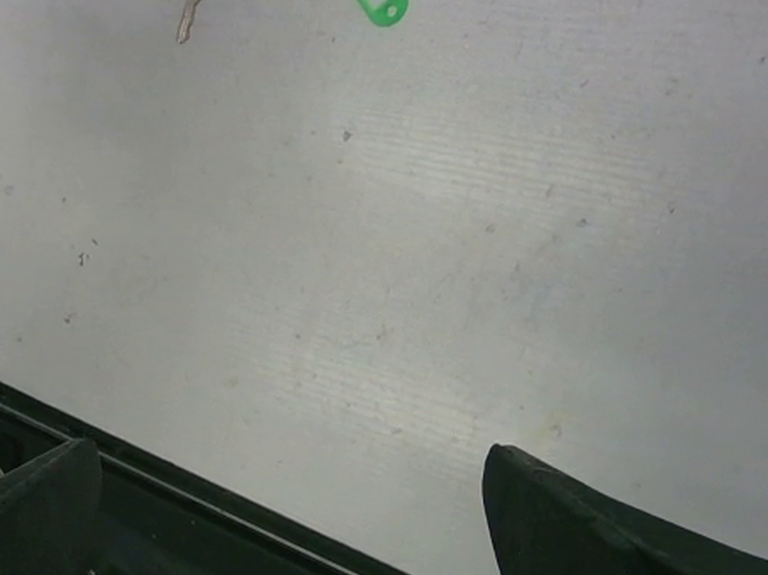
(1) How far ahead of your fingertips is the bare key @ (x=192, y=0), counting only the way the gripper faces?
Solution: 34 cm.
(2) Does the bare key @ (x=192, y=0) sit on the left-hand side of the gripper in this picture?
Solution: Yes.
